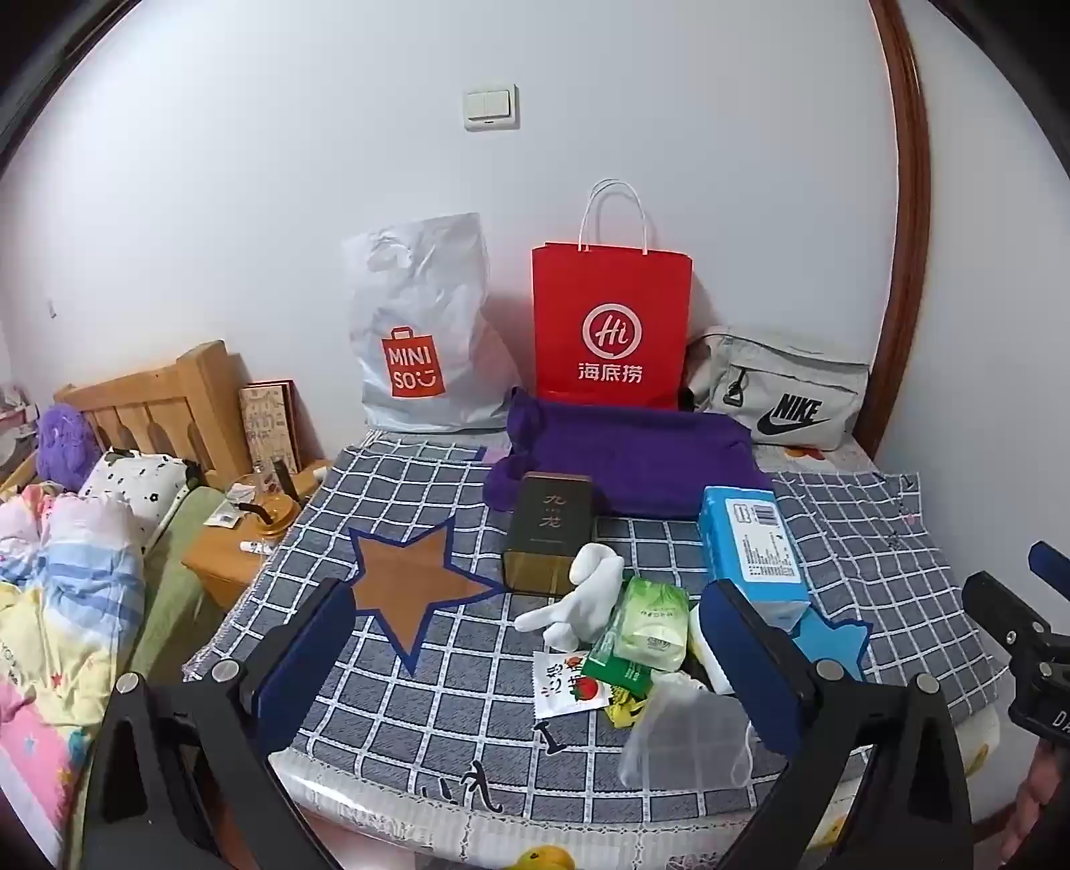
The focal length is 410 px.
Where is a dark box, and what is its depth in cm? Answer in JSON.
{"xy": [549, 529], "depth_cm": 37.4}
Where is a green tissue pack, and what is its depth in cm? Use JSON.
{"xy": [653, 623], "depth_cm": 29.0}
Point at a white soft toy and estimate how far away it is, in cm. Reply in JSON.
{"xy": [586, 593], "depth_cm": 31.3}
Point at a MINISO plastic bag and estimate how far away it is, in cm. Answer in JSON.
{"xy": [422, 335], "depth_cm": 50.6}
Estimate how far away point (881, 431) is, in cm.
64.4
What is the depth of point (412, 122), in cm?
48.9
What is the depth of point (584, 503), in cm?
40.4
